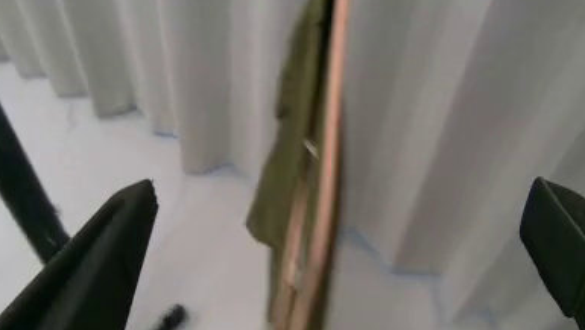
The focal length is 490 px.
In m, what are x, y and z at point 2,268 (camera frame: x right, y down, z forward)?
(-0.722, 0.257, 1.213)

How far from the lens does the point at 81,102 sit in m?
1.618

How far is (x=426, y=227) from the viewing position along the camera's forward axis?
43.57 inches

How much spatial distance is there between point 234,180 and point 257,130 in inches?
10.03

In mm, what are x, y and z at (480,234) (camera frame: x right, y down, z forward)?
(396, 147, 1015)

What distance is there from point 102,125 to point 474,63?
3.822ft

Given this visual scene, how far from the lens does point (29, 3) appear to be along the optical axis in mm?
1404

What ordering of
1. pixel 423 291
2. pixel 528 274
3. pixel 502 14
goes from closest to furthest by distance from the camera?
pixel 502 14, pixel 528 274, pixel 423 291

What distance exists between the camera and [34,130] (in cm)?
153.1

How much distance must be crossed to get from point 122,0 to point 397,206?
82.2cm

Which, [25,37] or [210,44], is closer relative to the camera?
[210,44]

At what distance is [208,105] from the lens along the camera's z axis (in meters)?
1.281

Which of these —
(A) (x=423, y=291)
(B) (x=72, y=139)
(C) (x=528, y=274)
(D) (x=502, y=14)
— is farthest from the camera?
(B) (x=72, y=139)

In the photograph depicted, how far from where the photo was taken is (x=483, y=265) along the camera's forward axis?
100.8 cm

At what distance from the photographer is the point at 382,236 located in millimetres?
1234

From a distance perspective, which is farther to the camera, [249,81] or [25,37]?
[25,37]

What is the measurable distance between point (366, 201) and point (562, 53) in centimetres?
59.3

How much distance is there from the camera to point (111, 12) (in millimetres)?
1320

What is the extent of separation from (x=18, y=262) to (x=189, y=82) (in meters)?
0.623

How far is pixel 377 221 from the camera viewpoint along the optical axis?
1238 millimetres

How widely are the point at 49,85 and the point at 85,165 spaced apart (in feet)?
1.298

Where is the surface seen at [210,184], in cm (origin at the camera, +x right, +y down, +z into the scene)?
(-23.6, 5.8, 142.9)

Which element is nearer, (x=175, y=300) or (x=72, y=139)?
(x=175, y=300)
